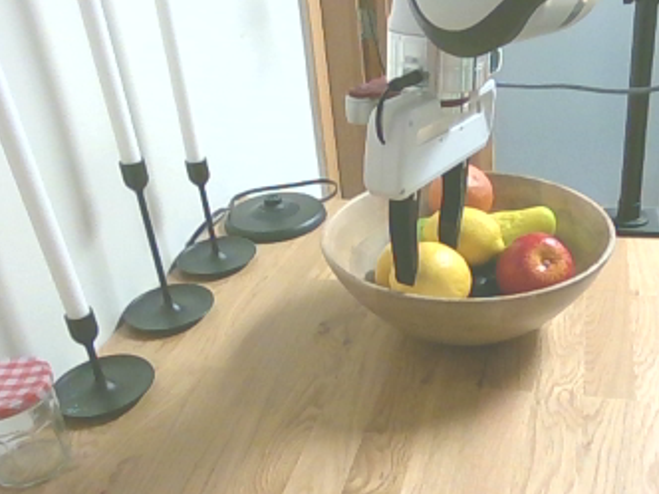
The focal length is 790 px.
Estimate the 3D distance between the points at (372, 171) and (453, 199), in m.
0.155
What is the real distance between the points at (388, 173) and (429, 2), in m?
0.152
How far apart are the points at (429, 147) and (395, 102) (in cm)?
5.9
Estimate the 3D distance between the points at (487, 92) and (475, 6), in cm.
24.8
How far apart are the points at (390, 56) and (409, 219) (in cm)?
13.9
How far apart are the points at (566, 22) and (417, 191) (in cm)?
18.5
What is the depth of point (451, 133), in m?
0.707
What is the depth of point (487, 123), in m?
0.780
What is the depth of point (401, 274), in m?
0.731
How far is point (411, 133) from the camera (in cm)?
63.4
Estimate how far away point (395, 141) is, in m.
0.624
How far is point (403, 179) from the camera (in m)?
0.638
